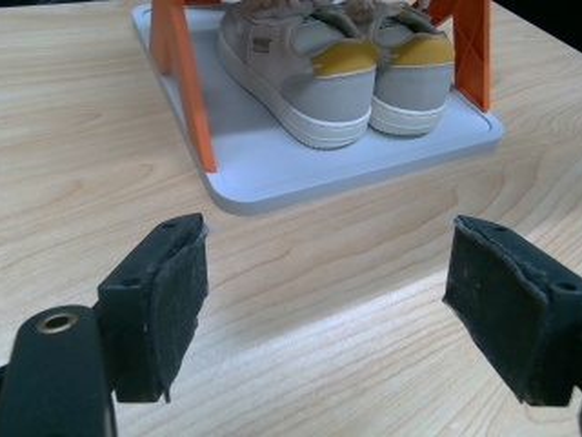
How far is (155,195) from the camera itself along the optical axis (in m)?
0.237

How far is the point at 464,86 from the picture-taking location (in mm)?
337

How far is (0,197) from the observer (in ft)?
0.723

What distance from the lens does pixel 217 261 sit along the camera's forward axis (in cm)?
21.5

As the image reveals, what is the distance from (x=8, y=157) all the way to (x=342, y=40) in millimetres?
218

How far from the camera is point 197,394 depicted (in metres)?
0.171

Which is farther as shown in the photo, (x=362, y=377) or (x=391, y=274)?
(x=391, y=274)

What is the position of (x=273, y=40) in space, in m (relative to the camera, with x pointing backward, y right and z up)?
(-0.260, -0.012, 0.117)

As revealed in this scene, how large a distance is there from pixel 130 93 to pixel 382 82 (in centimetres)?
18.6

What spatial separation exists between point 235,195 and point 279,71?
0.089m

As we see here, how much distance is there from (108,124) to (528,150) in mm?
325

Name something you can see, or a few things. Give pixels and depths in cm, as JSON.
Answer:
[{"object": "shoes", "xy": [333, 70], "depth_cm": 23.8}, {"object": "rack", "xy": [270, 172], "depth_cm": 25.3}]

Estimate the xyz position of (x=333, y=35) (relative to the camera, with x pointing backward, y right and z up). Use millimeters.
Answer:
(-257, 28, 120)

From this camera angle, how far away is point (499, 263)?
82 mm

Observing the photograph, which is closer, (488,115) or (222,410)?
(222,410)

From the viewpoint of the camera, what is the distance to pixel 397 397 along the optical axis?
182 millimetres

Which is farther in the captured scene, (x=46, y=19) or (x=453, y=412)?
(x=46, y=19)

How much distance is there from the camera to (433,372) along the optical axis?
0.629ft
